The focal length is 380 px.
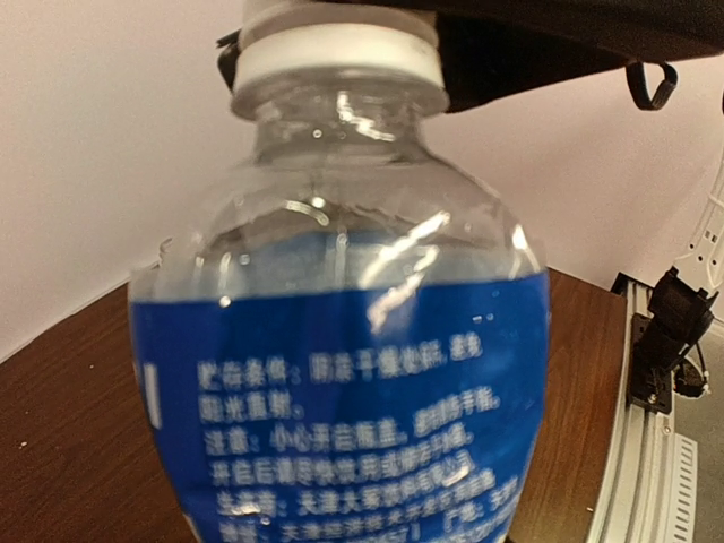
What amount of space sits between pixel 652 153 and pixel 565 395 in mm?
426

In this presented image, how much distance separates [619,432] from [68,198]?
78.8 cm

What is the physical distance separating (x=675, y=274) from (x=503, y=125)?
391mm

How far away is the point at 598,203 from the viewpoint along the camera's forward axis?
0.58 m

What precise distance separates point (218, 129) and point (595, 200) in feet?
2.25

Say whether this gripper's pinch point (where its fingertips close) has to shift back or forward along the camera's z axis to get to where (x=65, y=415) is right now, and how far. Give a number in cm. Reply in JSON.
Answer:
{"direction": "forward", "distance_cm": 23.3}

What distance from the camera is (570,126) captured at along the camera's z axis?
54.3 cm

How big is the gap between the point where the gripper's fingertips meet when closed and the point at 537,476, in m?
0.31

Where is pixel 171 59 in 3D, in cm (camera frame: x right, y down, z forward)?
(-32.0, -35.7, 47.8)

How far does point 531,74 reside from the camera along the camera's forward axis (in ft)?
0.30

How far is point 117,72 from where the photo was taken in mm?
413

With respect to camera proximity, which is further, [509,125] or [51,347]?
[509,125]

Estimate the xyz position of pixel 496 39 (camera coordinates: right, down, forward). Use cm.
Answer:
(3.7, -7.2, 9.3)

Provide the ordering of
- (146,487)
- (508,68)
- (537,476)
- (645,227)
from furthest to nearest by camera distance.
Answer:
1. (645,227)
2. (537,476)
3. (146,487)
4. (508,68)

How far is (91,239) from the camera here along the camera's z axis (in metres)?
0.48

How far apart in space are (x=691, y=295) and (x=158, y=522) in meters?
0.61

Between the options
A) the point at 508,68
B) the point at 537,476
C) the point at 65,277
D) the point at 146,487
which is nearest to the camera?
the point at 508,68

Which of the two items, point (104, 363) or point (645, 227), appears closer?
point (104, 363)

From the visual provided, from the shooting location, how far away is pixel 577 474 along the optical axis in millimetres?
317

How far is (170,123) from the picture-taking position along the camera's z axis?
0.53 metres

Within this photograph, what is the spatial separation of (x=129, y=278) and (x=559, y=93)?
0.78 meters

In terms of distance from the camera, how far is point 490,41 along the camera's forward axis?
0.09 m

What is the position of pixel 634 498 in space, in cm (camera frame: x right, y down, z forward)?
(26.9, 22.0, 28.4)

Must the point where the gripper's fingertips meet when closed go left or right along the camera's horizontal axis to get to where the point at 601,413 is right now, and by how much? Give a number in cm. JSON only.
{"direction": "right", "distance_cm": 27.1}

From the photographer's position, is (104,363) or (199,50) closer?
(104,363)

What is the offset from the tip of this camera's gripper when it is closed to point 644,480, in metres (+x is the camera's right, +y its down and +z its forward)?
(0.291, 0.158, 0.206)

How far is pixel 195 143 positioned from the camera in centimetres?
58.6
